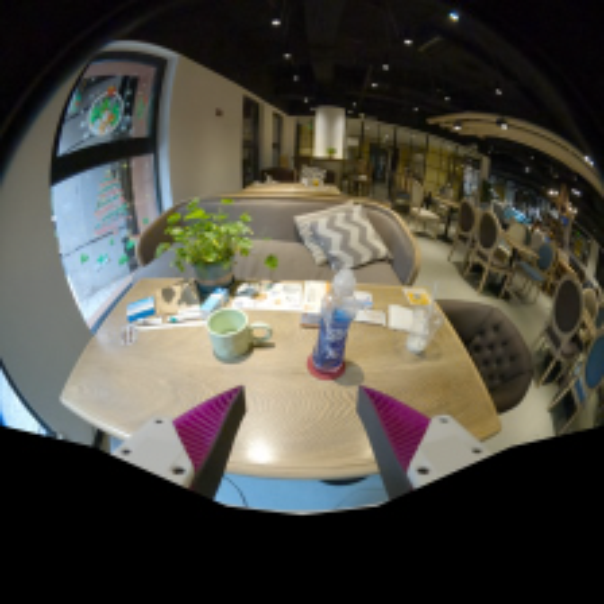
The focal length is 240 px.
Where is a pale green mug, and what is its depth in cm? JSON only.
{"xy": [227, 324], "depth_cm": 57.3}
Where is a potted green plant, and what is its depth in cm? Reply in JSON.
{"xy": [208, 241], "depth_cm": 63.5}
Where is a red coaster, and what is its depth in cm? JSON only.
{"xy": [314, 370], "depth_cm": 52.4}
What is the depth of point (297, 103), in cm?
422.8
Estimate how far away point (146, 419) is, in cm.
36.4
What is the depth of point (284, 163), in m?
5.10
